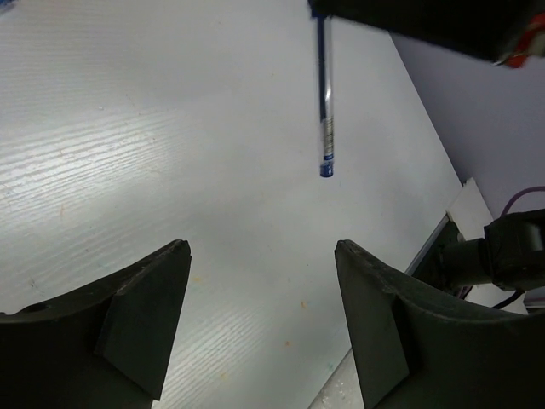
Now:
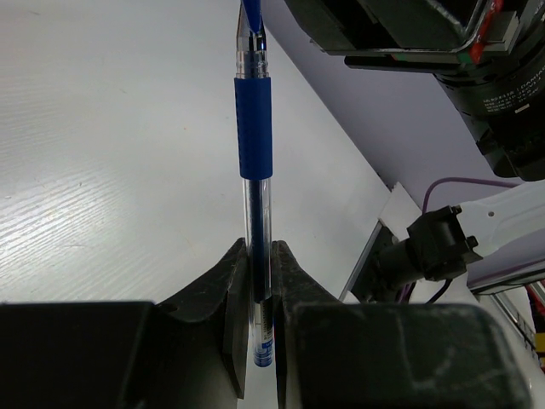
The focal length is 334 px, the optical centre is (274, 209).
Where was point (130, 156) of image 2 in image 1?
[217, 91]
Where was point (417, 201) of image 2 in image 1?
[488, 202]
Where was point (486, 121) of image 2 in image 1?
moved
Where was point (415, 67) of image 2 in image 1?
moved
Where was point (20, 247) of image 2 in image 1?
[106, 161]
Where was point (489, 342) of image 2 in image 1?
on the gripper
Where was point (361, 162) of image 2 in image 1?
[438, 148]
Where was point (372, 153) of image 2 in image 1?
[450, 142]
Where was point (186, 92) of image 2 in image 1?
[279, 36]
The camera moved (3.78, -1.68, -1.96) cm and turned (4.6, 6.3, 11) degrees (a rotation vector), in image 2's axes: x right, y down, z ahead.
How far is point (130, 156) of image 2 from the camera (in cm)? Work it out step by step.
Match in image 1: (217, 91)
Lens distortion: small
Corrected for the turn = (217, 91) rotated by (-4.6, -6.3, -11) degrees = (161, 134)
Shift in x = 161 - 130 = 31 px
Pixels from centre = 161 - 274 = -113 px
Depth = (focal length · move right - pixels from centre · move ahead) / shift = (334 · 3.78 - (-113) · (-1.96)) / 31 = (1262.52 - 221.48) / 31 = 1041.04 / 31 = 33.6 cm
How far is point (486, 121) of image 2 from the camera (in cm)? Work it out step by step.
Match in image 1: it moved, so can't triangulate
Depth by eye ≈ 19.7 cm
